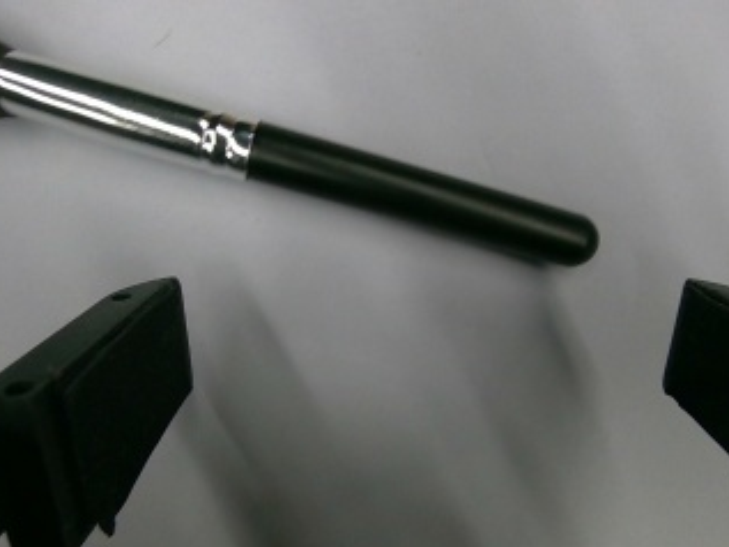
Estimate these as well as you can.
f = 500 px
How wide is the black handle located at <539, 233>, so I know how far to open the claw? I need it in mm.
~10mm
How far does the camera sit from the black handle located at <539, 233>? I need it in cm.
~10.1cm
